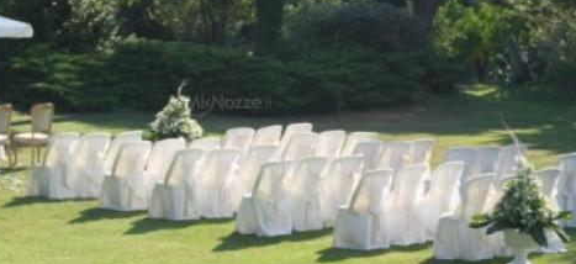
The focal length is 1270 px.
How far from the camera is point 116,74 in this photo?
29.7 meters

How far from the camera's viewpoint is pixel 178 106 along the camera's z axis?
1792 cm

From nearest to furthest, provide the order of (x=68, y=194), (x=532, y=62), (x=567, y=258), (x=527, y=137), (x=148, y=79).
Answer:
(x=567, y=258)
(x=68, y=194)
(x=527, y=137)
(x=148, y=79)
(x=532, y=62)

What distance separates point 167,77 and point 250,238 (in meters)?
16.1

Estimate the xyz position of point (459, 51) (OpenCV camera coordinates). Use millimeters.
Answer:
(5121, -2420, 38279)

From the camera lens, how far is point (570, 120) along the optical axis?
29.7 metres

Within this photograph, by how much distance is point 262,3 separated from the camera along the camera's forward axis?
106ft

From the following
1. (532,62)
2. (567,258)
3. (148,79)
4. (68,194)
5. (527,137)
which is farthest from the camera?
(532,62)

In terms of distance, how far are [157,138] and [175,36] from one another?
20.2 meters

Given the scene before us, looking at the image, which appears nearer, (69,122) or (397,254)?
(397,254)

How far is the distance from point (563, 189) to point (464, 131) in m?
11.7

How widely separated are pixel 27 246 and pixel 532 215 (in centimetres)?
514

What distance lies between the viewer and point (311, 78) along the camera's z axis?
29.3 m

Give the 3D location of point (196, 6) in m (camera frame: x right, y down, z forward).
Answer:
(-2.65, -3.64, 36.75)

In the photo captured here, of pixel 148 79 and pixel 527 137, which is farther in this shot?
pixel 148 79

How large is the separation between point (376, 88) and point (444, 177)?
17.2m

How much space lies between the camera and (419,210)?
13.8 m

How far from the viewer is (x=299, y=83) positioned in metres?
29.4

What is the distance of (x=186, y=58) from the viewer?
29512 mm

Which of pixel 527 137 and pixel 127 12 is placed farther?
pixel 127 12

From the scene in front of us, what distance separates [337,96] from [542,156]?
8.13 m

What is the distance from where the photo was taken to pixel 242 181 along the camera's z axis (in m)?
15.6

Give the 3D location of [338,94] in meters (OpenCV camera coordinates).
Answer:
(1.16, -0.87, 29.34)
